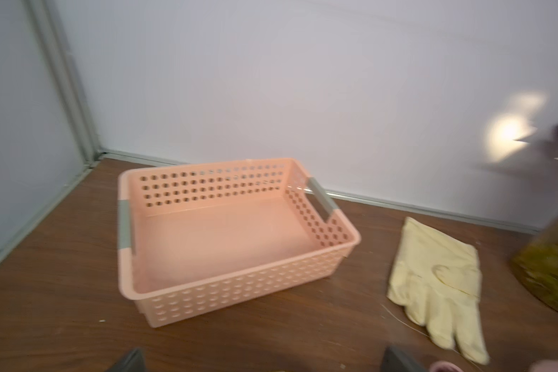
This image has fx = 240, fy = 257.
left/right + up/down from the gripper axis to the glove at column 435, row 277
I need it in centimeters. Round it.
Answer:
30 cm right and 18 cm down.
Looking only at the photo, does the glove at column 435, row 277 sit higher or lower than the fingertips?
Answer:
Higher.
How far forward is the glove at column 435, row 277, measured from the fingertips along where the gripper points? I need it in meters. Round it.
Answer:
0.26 m.
